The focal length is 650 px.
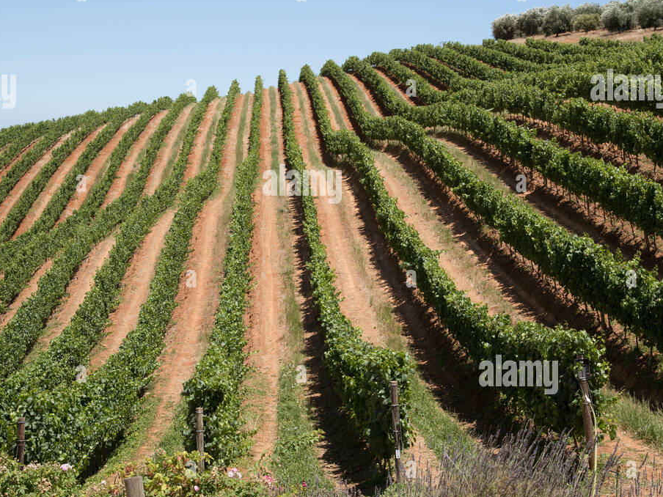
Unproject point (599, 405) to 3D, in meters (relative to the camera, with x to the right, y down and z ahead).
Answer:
(6.14, 3.60, 15.41)

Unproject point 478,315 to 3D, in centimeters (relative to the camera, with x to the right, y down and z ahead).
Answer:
(471, 214, 2125)

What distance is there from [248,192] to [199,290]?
1417cm

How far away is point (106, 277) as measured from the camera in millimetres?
34533

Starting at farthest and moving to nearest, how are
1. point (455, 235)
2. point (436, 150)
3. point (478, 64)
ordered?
point (478, 64), point (436, 150), point (455, 235)

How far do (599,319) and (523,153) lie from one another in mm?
16780

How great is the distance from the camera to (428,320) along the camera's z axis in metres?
27.4

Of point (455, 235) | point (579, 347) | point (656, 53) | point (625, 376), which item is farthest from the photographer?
point (656, 53)

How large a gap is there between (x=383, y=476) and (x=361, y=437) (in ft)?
8.87

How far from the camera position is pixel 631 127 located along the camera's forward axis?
1332 inches

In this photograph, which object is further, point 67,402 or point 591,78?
point 591,78

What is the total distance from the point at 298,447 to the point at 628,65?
42.9 meters

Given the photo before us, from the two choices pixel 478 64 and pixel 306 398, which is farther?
pixel 478 64

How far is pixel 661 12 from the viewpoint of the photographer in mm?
78262

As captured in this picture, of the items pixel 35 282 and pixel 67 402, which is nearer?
pixel 67 402

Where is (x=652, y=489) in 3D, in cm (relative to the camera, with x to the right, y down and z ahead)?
(484, 363, 1023)

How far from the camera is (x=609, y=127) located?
118ft

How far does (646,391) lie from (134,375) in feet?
55.4

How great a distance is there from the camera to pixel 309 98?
251 feet

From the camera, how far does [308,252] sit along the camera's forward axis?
1508 inches

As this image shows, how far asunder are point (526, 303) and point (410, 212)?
1386 centimetres

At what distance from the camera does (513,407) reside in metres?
18.7

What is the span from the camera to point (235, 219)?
41.2m
